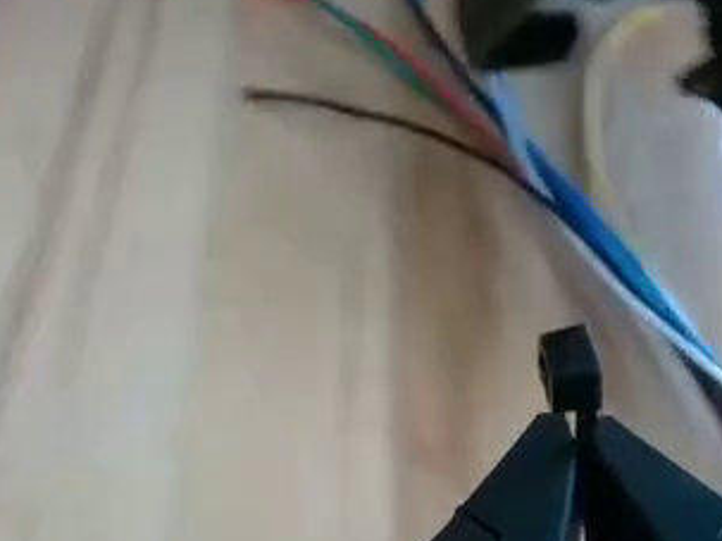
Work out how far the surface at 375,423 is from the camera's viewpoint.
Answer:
Around 16.9 cm
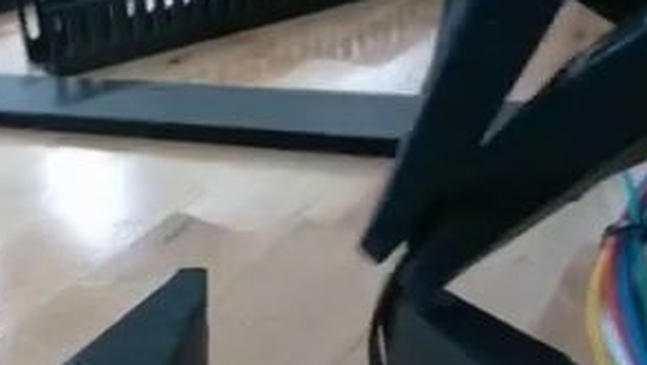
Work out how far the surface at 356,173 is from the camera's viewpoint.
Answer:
Around 29.5 cm
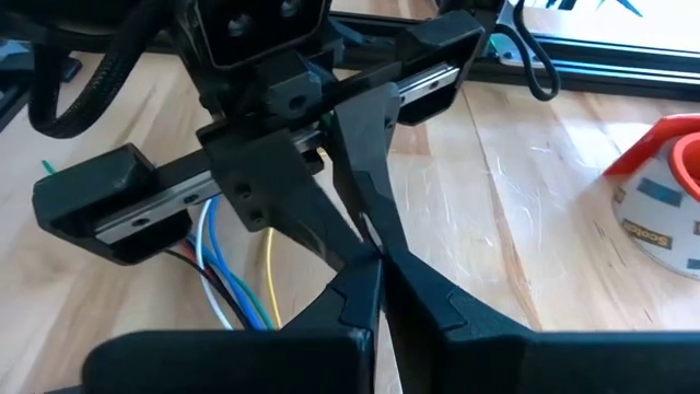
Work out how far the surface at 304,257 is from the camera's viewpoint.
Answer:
Around 21.6 cm
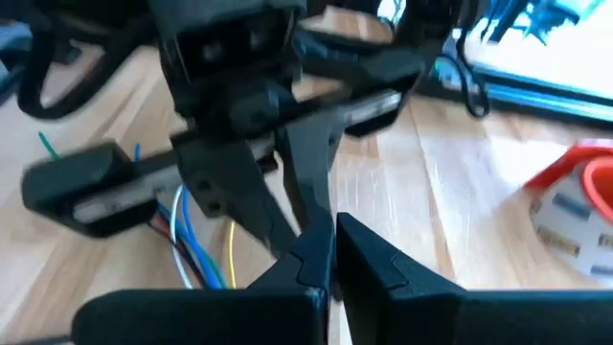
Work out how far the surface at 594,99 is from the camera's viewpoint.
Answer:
Around 39.7 cm
